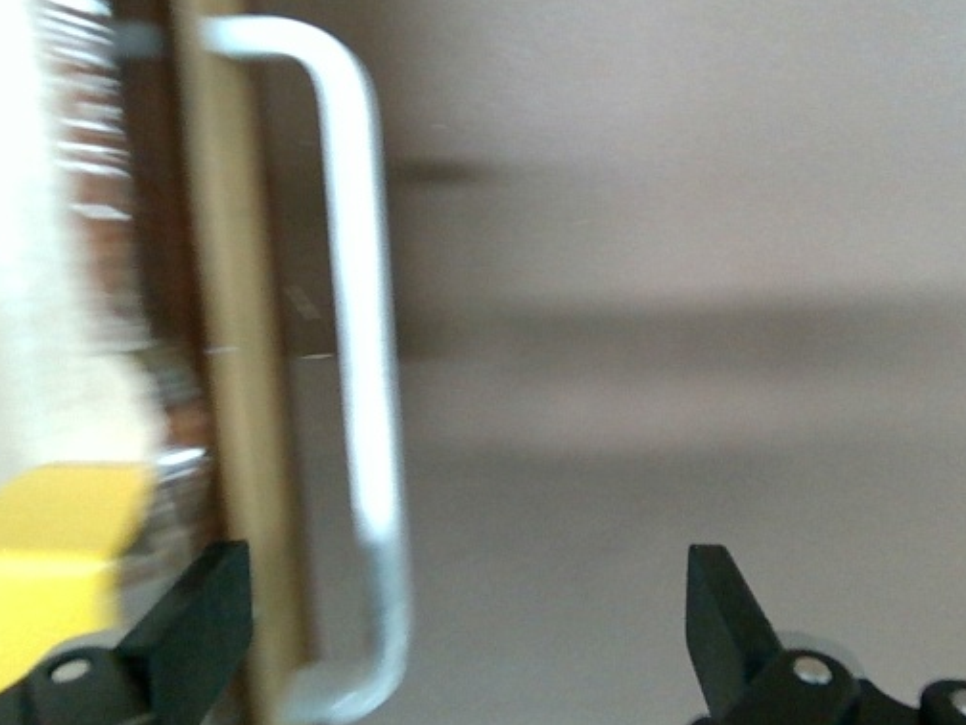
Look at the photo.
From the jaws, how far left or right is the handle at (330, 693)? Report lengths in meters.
0.036m to the left.
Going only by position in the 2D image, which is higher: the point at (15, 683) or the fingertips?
The fingertips.
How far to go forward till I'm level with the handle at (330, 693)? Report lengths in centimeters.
1.4cm.
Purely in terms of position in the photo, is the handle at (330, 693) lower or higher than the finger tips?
Lower.
